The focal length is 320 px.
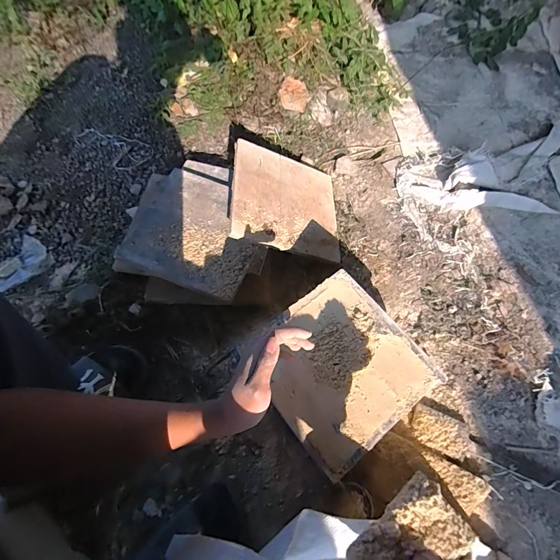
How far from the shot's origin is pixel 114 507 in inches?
19.33

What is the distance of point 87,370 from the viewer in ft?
1.77

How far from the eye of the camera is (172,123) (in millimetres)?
826

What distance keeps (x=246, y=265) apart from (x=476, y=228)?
55.1 centimetres

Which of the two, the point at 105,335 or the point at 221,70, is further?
the point at 221,70

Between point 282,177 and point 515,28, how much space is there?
98.1cm

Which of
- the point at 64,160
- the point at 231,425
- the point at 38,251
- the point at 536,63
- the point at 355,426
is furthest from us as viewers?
the point at 536,63

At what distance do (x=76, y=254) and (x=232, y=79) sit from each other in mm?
599

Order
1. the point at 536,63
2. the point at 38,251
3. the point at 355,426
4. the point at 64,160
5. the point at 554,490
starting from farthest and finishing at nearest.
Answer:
the point at 536,63 → the point at 64,160 → the point at 38,251 → the point at 554,490 → the point at 355,426

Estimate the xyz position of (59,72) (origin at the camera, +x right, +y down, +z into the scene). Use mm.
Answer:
(-600, -565, 859)

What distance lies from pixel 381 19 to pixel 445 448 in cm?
128.7

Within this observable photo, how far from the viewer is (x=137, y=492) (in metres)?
0.51

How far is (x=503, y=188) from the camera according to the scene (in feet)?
2.53

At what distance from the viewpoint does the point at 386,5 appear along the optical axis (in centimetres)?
105.5

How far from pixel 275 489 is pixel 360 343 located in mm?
283

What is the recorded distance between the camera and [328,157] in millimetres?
816

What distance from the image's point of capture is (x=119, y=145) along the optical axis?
2.612 feet

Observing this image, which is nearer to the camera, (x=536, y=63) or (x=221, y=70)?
(x=221, y=70)

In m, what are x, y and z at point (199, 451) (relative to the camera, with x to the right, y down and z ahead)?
(-0.139, 0.297, 0.548)

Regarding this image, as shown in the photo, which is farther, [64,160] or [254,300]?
[64,160]

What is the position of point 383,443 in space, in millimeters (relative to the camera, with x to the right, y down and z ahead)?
(173, 273, 528)

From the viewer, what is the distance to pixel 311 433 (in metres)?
0.44

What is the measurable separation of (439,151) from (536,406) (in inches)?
24.84
